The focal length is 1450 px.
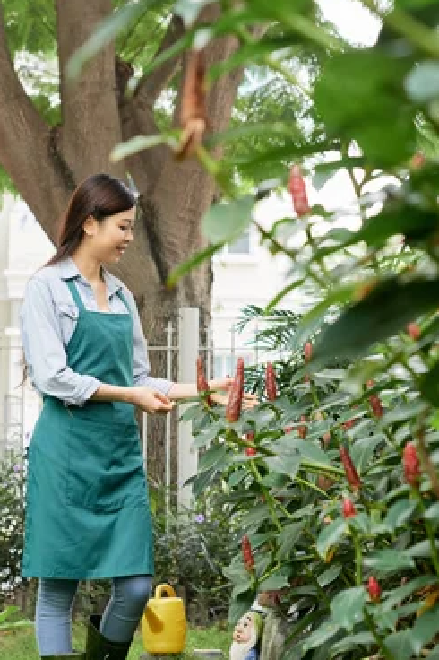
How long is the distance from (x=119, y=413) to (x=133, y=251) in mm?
4026

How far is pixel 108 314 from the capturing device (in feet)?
14.7

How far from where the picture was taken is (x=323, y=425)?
10.3ft

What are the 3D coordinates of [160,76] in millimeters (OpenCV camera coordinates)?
(-367, -1572, 9034)

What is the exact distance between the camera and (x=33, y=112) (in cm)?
836

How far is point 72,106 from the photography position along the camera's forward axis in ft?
27.0

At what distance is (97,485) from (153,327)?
13.2 ft

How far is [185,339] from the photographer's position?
26.4 feet

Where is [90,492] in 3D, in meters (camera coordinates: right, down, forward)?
(-0.39, 0.49, 4.35)

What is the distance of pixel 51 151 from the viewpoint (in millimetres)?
8361

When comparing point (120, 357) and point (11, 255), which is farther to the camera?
point (11, 255)

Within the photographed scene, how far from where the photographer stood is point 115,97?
8.42m

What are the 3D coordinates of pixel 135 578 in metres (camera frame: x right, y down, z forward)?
(-0.25, 0.74, 4.32)

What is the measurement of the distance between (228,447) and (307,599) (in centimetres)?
50

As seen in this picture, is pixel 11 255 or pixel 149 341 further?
pixel 11 255

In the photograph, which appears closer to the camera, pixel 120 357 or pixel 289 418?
pixel 289 418

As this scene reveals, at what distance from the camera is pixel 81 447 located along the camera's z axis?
171 inches

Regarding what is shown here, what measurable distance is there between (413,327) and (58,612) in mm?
2692

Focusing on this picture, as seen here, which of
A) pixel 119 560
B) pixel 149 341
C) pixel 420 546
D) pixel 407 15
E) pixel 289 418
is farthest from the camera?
pixel 149 341

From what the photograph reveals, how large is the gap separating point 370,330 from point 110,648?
3.28 metres

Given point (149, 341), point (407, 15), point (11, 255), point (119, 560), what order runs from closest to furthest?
point (407, 15), point (119, 560), point (149, 341), point (11, 255)

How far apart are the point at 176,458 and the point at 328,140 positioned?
7.10 m

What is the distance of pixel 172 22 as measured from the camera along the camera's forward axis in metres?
8.47
